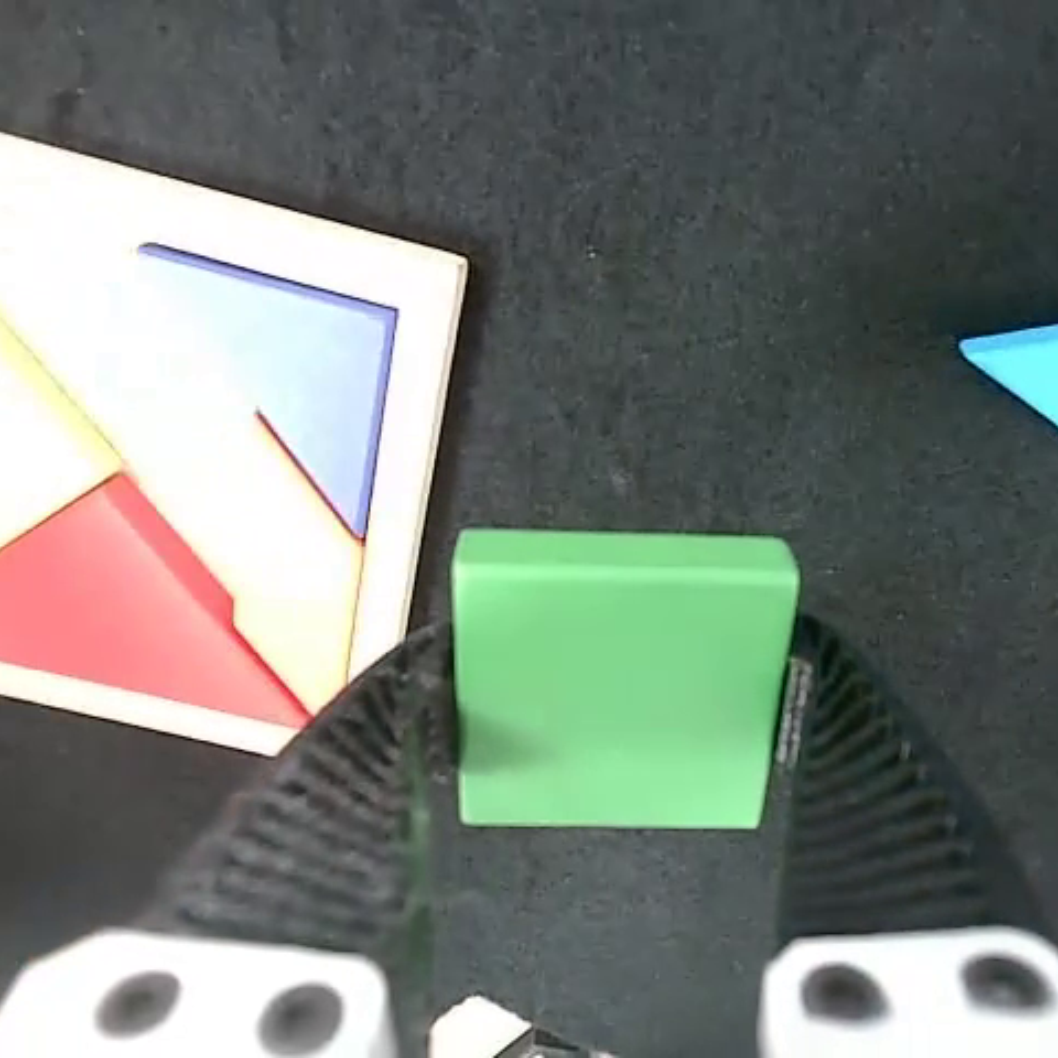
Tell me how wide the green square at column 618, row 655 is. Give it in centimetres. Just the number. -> 3.9
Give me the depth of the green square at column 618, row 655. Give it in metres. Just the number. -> 0.118
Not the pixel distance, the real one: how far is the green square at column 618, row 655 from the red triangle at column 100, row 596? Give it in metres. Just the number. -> 0.145
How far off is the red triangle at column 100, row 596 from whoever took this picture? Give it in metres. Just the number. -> 0.211
